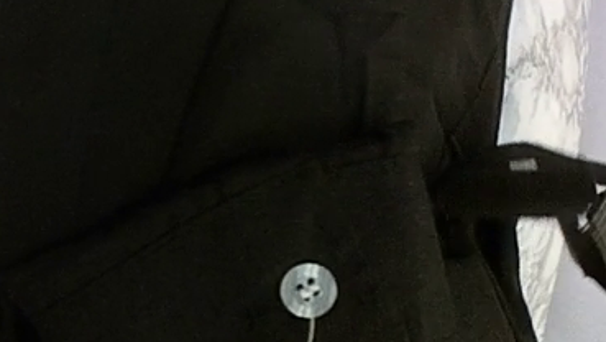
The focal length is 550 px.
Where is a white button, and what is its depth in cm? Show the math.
Position in the image: (307, 286)
Endpoints: (309, 263), (309, 318)
Span in pixels = 318 - 263 = 55 px
Real span ≈ 1.2 cm
Depth = focal length · real span / span in pixels = 550 · 1.2 / 55 = 12.0 cm
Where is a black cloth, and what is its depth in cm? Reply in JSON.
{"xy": [248, 35], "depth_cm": 11.9}
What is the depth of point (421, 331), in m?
0.119
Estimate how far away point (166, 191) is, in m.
0.110
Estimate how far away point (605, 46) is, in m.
0.593
